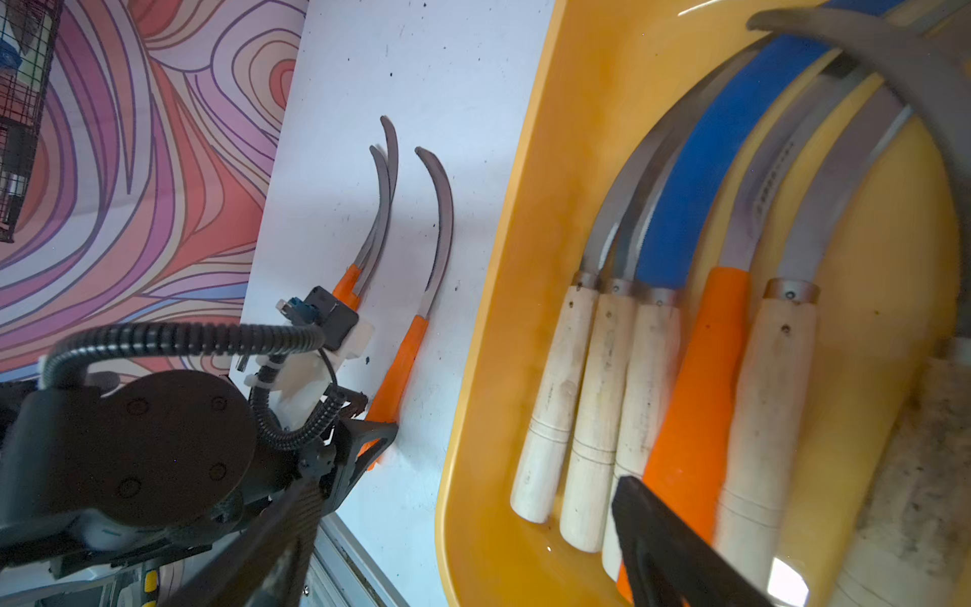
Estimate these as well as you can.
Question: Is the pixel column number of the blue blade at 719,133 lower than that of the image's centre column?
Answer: No

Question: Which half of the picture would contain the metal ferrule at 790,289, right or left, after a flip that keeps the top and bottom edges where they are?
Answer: Left

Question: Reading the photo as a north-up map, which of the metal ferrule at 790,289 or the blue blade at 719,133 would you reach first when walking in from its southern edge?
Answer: The metal ferrule

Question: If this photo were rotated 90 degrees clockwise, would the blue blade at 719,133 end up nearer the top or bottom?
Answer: Bottom

